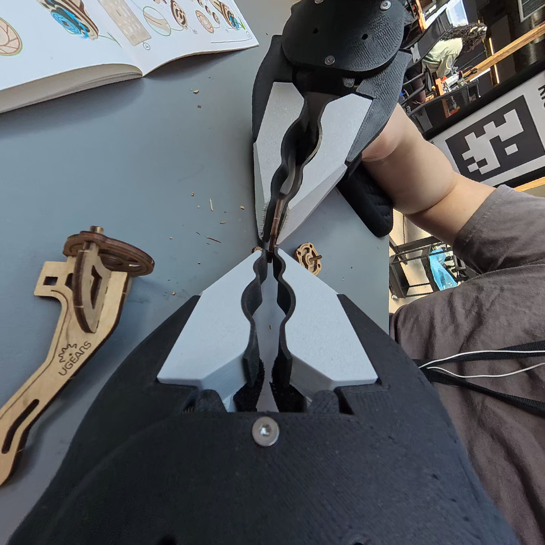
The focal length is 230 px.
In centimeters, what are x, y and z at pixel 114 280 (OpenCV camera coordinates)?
(-5.8, 0.3, 8.5)

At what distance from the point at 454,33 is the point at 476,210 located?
177.51 inches

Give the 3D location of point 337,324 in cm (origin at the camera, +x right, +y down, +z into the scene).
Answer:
(2.3, 1.8, 8.2)

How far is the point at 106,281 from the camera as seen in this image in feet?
0.273

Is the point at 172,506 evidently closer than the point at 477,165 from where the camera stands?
Yes

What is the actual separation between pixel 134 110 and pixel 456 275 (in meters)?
2.656

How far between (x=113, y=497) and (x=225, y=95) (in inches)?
8.63

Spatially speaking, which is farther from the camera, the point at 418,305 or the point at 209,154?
the point at 418,305

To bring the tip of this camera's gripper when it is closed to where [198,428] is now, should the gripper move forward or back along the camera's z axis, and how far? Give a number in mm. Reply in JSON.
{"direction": "back", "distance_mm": 102}

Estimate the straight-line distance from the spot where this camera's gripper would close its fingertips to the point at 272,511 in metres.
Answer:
0.126

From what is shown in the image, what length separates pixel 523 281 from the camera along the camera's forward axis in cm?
30.1

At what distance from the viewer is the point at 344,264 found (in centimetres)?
24.8

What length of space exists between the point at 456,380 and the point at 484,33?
5473 mm

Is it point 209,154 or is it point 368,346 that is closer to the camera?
point 368,346

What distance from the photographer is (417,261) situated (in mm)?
2895

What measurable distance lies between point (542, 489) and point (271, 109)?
397mm

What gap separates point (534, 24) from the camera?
163.87 inches

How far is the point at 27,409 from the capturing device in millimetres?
71

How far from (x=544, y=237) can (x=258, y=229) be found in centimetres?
39.4

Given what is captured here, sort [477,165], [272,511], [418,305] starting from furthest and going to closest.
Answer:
1. [477,165]
2. [418,305]
3. [272,511]

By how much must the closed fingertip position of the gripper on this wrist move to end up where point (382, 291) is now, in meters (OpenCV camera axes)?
(0.148, 0.040, 0.153)

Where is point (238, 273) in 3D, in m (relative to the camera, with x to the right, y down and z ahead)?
(-0.016, 0.000, 0.110)

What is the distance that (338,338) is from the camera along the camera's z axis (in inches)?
3.01

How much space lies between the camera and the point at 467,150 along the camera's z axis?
0.618 m

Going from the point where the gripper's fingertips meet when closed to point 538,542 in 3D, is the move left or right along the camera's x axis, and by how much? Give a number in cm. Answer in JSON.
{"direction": "right", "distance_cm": 23.4}

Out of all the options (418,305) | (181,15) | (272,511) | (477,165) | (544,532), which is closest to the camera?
(272,511)

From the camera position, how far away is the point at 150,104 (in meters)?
0.129
